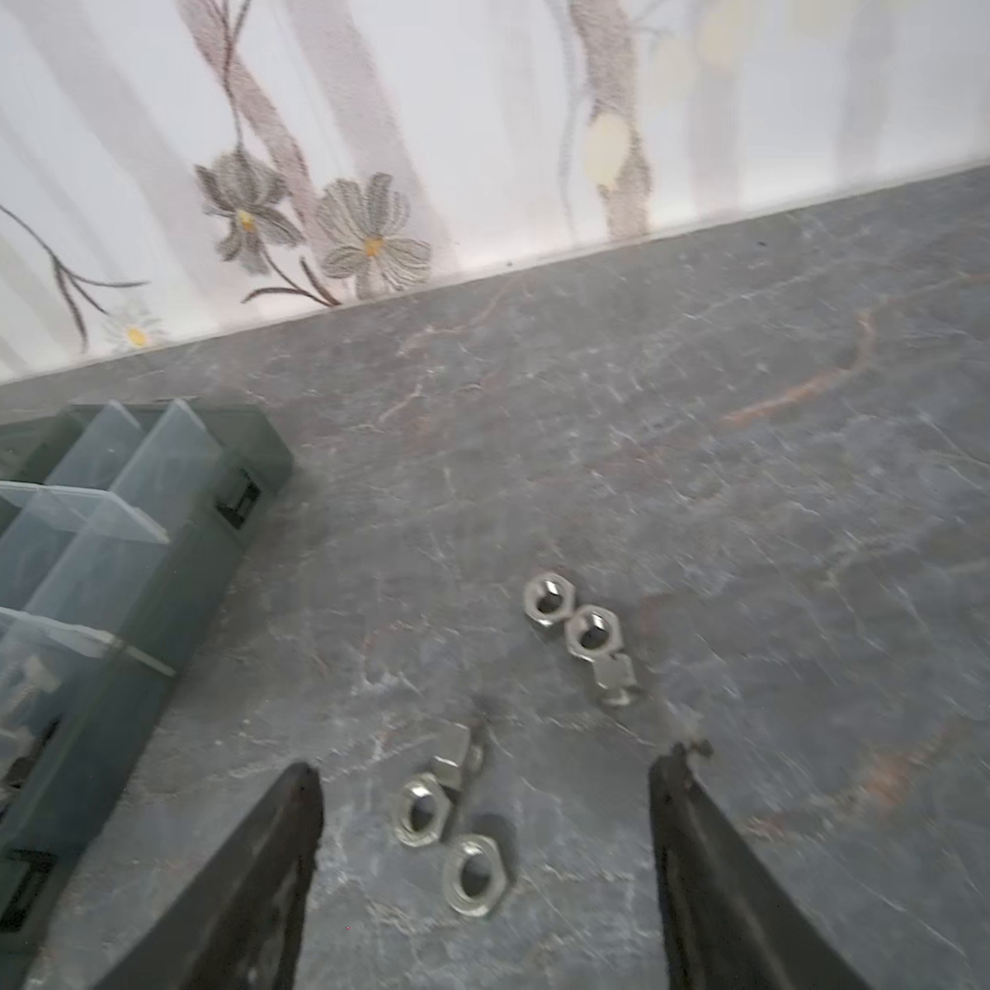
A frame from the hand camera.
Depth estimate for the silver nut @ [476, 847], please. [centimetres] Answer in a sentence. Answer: From where the picture was taken, the silver nut @ [476, 847] is about 22.4 cm away.
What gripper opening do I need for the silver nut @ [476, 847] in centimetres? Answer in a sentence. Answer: The true width of the silver nut @ [476, 847] is 2.5 cm.
